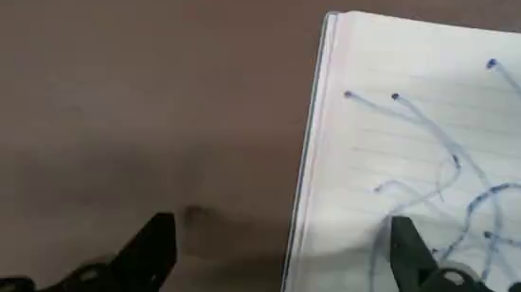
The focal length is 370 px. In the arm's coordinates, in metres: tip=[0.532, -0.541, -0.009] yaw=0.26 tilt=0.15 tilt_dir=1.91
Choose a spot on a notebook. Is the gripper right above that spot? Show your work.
Notebook: at (468, 131)
Going straight down, the gripper lands at: (285, 220)
Gap right in the image ≈ 0.072 m
Gap up in the image ≈ 0.039 m
Image right, in the arm's axes = (cos(yaw), sin(yaw)) = (cos(0.26), sin(0.26)) = (0.966, 0.257)
Image up, in the arm's axes = (-sin(yaw), cos(yaw)) = (-0.257, 0.966)
Move = gap right × image right + gap up × image up = 0.072 × (0.966, 0.257) + 0.039 × (-0.257, 0.966) = (0.060, 0.056) m
Goal = tip + move = (0.532, -0.541) + (0.060, 0.056) = (0.592, -0.485) m
Distance to move = √(0.060² + 0.056²) = 0.082 m
Lined up (within 0.02 m)? 0.082 ≥ 0.02, so no
